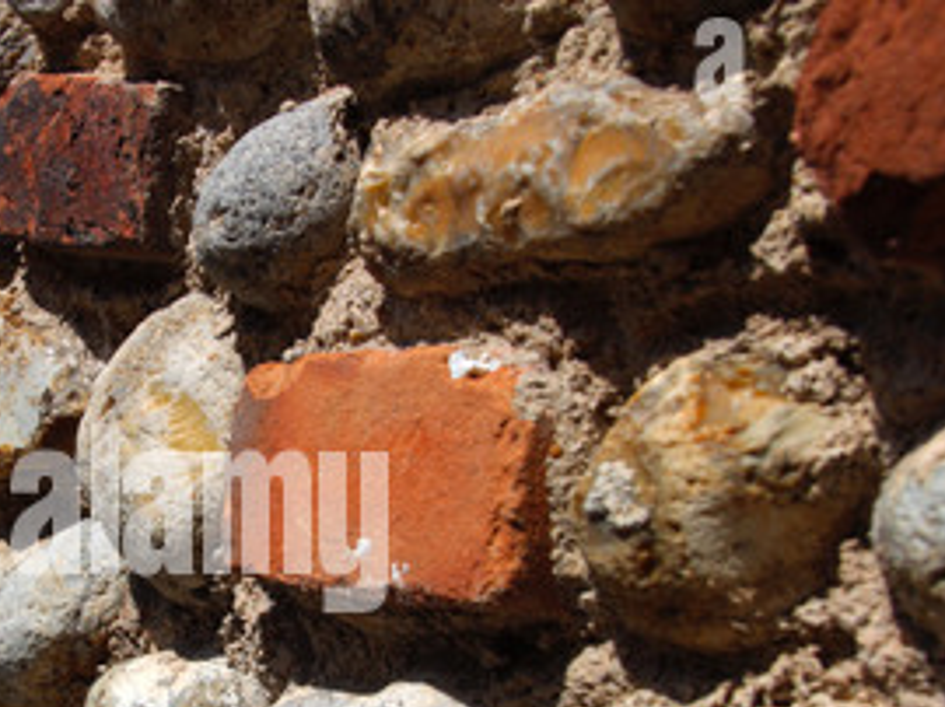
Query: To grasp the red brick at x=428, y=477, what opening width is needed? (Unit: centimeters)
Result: It's about 11.0 centimeters across.
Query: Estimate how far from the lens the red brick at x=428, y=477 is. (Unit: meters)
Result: Approximately 0.711 meters.
